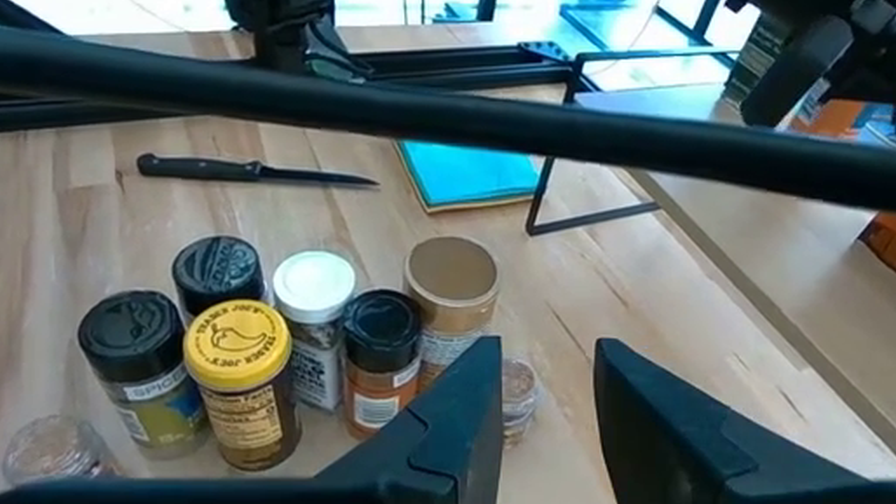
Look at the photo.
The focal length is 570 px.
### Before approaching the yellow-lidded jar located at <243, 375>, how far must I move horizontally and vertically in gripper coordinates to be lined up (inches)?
left: 5.3 / down: 3.5

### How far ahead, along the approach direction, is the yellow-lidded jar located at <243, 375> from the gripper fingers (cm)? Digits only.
13.7

